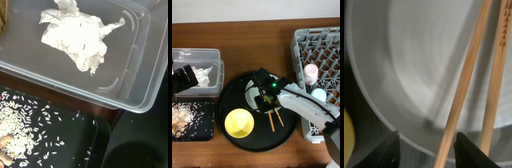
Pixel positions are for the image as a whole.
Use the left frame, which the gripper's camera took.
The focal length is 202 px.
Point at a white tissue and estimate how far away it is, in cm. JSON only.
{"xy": [75, 38], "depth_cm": 29.9}
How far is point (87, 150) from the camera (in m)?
0.325
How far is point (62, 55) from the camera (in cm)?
33.5
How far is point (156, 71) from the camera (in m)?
0.261
